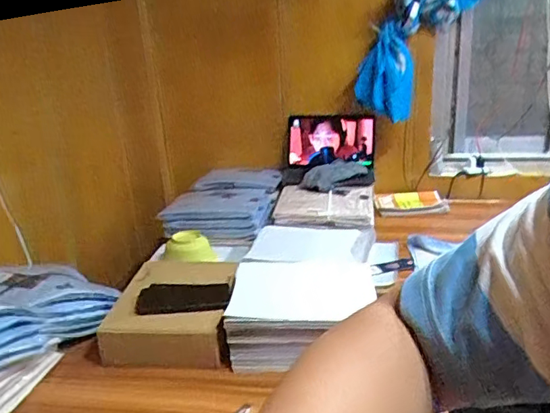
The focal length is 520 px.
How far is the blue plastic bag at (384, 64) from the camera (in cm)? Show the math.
Endpoints: (395, 19), (379, 115)
Physical span ≈ 28.1 cm
Span in pixels = sqrt((395 - 379)^2 + (115 - 19)^2) = 97 px
Distance from the camera = focal length * physical span / span in pixels = 520 * 28.1 / 97 = 150.6 cm
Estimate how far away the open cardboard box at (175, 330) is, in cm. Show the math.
Endpoints: (96, 333), (219, 332)
Physical span ≈ 23.5 cm
Span in pixels = sqrt((219 - 96)^2 + (333 - 332)^2) = 123 px
Distance from the camera = focal length * physical span / span in pixels = 520 * 23.5 / 123 = 99.3 cm
